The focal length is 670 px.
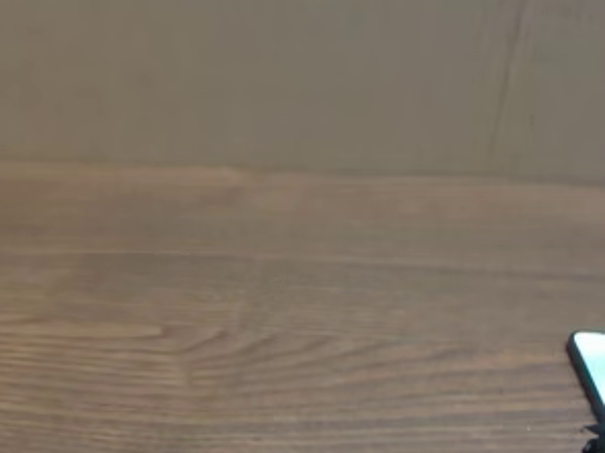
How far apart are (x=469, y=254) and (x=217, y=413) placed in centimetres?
24.5

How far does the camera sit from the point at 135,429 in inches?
12.75

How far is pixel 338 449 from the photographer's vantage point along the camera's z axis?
32.4cm

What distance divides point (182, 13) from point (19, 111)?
0.607 feet

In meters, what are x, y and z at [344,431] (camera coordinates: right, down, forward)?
(0.020, 0.103, 0.336)

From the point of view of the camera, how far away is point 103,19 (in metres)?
0.570

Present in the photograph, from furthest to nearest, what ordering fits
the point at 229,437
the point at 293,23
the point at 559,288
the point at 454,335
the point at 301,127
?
the point at 301,127, the point at 293,23, the point at 559,288, the point at 454,335, the point at 229,437

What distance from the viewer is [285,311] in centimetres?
42.5

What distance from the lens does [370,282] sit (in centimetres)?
46.2

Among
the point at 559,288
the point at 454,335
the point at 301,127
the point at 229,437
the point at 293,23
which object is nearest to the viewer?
the point at 229,437

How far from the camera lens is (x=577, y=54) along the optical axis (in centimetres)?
58.8

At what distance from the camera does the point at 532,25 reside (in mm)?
578

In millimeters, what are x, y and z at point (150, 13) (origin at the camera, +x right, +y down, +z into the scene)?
(-133, -185, 568)

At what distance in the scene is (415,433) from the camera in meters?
0.339

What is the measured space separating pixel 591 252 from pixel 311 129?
249mm

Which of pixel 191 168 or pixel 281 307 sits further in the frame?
pixel 191 168

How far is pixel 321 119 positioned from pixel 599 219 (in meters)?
0.241

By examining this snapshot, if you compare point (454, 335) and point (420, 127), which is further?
point (420, 127)

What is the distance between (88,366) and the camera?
0.364 metres

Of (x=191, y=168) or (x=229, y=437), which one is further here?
(x=191, y=168)

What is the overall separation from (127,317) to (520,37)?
1.303ft

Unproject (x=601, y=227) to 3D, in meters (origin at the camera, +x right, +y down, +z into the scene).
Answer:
(0.230, 0.002, 0.553)

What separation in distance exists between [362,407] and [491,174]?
34.4 cm
